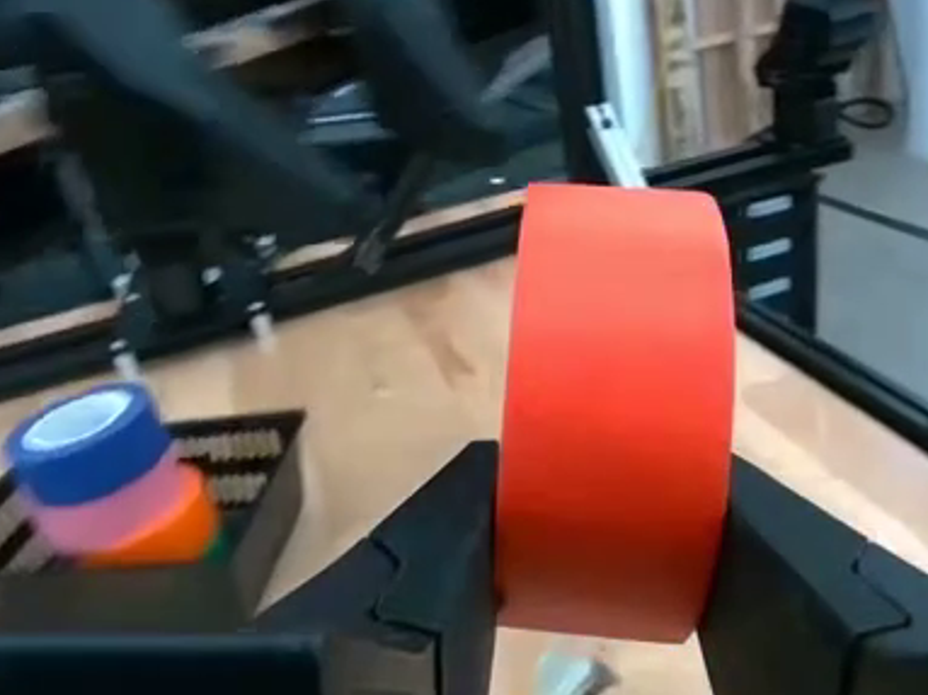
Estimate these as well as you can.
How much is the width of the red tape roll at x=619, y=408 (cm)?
2.7
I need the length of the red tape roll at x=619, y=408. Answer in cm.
6.1
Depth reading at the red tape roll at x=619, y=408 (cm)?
9.2
